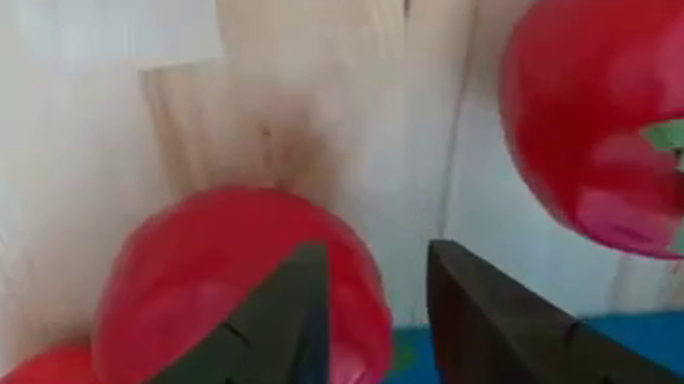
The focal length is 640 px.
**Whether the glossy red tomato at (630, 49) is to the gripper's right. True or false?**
True.

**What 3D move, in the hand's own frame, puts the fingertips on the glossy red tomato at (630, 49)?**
1.7 in right, then 1.4 in up, then 0.5 in forward.

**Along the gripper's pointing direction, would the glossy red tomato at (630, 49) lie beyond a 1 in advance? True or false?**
False.

